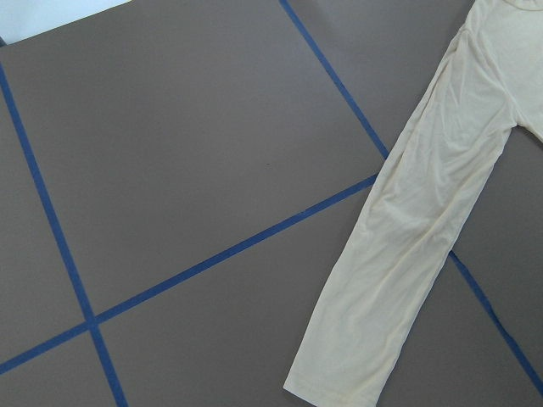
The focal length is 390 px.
Comparing pixel x=392, y=69 with pixel x=243, y=377, the nearer to the camera is pixel x=243, y=377.
The estimated depth of pixel x=156, y=205 from the camera is 475 mm.
As far as I can tell, pixel x=240, y=360 is 425 mm from the camera.
The range from the camera to pixel x=534, y=315 is 456 mm.
Along the camera's viewing axis, pixel x=8, y=48 is 533 mm out.
In camera coordinates, pixel x=152, y=125 has a depth of 508 mm.
